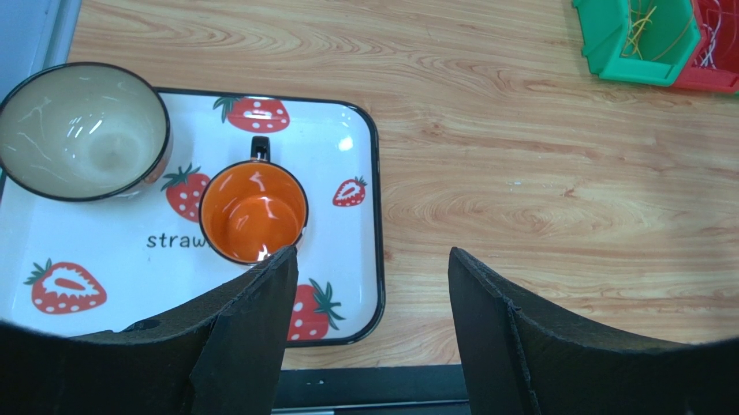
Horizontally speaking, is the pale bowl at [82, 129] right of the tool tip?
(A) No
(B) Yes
(A)
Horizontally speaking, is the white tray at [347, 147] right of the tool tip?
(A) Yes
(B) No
(B)
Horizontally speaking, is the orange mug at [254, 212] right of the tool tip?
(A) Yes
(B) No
(B)
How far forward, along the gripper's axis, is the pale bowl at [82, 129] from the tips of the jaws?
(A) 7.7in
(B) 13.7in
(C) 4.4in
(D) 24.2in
(A)
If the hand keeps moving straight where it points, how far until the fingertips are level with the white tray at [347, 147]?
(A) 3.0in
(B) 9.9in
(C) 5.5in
(B)
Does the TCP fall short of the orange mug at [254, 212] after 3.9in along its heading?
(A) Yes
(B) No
(A)
